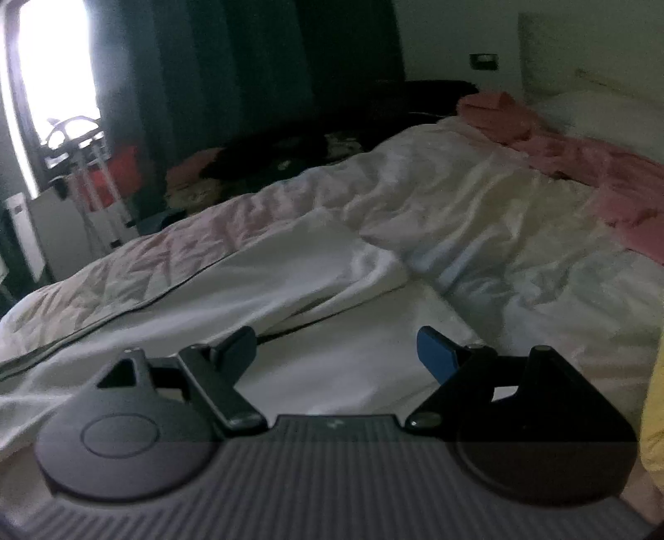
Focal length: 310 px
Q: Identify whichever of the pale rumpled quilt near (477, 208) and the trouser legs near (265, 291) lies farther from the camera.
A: I'd go with the pale rumpled quilt.
